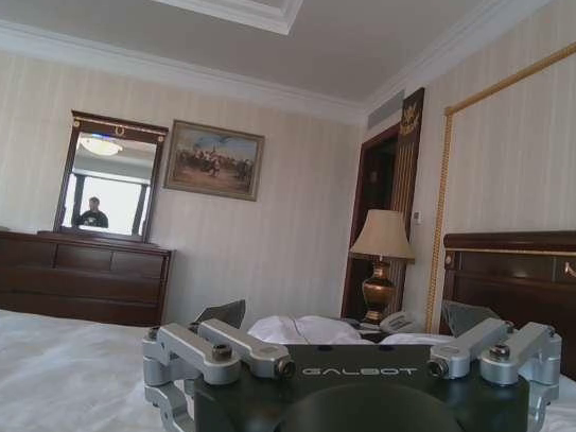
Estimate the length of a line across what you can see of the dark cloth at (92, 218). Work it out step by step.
Real size ≈ 21.7 cm
Edges: (79, 217), (107, 220)
Size in the image = √((107 − 79)² + (220 − 217)²) = 28 px
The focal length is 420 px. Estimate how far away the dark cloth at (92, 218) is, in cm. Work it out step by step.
Depth = focal length × real size ÷ size in the image = 420 × 21.7 ÷ 28 = 325.5 cm
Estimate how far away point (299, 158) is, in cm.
394.3
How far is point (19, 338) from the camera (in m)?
1.25
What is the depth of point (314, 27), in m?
2.83
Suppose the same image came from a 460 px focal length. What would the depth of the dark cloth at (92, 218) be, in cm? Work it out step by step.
Depth = focal length × real size ÷ size in the image = 460 × 21.7 ÷ 28 = 356.5 cm
